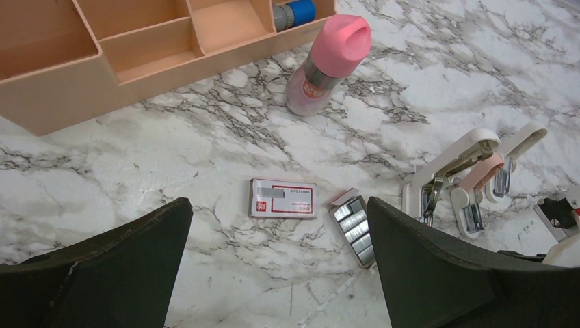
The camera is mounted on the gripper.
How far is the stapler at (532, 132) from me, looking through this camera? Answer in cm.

36.1cm

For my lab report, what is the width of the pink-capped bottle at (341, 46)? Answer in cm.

3.8cm

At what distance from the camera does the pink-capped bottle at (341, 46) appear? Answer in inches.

8.7in

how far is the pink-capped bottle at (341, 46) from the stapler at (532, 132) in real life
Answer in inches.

11.7in

